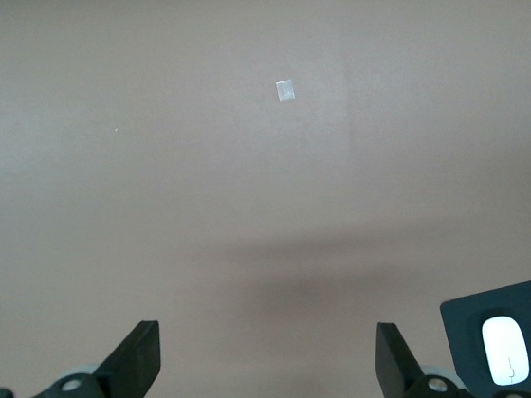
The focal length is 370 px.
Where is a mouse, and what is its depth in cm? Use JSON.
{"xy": [503, 336], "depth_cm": 55.8}
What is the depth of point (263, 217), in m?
0.583
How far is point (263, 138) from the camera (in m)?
0.572
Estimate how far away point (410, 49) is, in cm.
54.2
